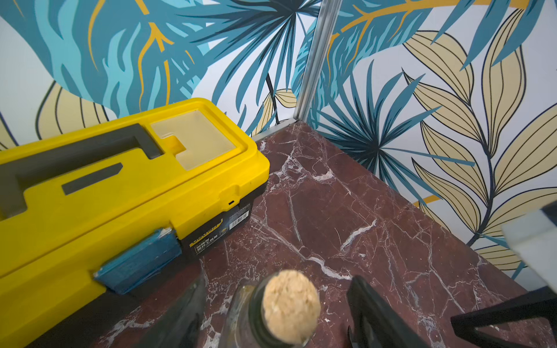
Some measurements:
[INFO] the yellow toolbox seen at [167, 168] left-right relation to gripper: left
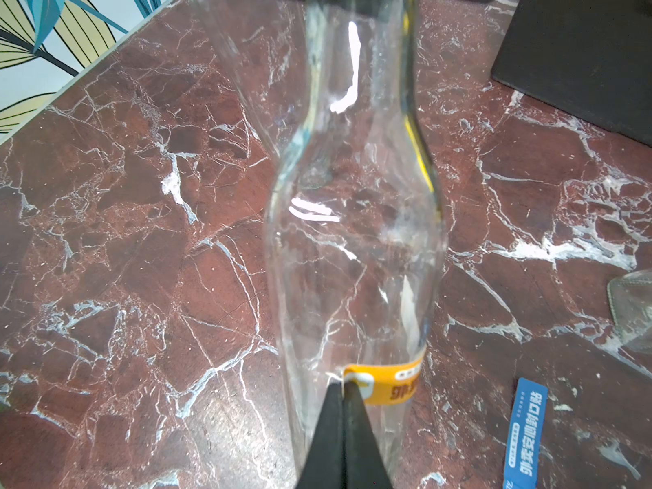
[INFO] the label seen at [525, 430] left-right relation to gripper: right
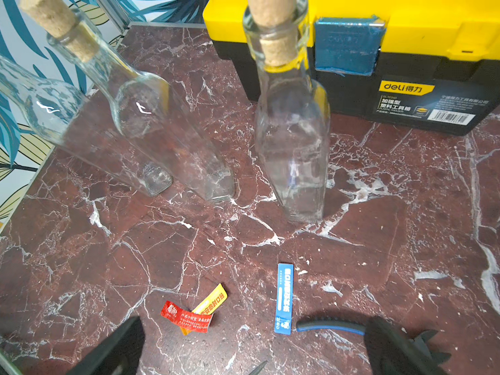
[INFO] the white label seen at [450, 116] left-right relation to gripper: right
